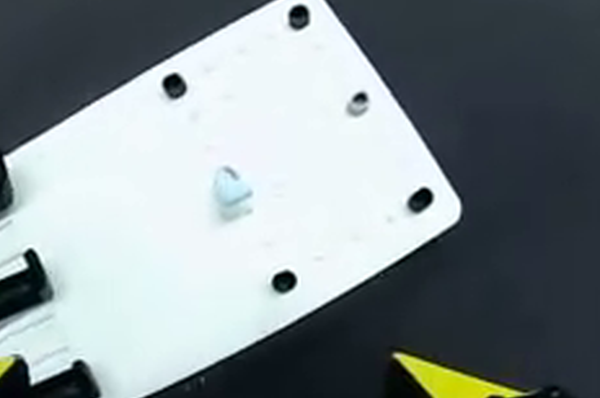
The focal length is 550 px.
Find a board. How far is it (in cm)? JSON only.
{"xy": [321, 86], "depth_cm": 29.1}
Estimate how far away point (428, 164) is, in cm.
27.4
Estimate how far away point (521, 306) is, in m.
0.257
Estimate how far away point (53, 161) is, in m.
0.303
